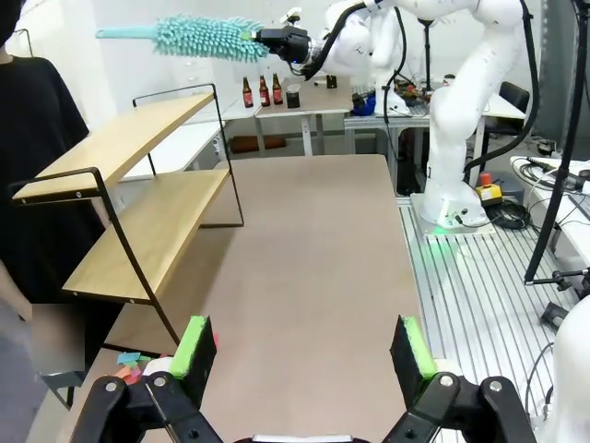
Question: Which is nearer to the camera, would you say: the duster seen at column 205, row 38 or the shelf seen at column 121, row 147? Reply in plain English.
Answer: Closer: the shelf

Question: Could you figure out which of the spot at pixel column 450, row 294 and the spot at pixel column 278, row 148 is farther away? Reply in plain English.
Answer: The spot at pixel column 278, row 148 is more distant.

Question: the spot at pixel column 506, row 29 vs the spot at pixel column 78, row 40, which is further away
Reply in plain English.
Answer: The spot at pixel column 78, row 40 lies farther out.

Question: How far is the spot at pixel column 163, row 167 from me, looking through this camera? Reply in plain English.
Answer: Maybe 48 in.

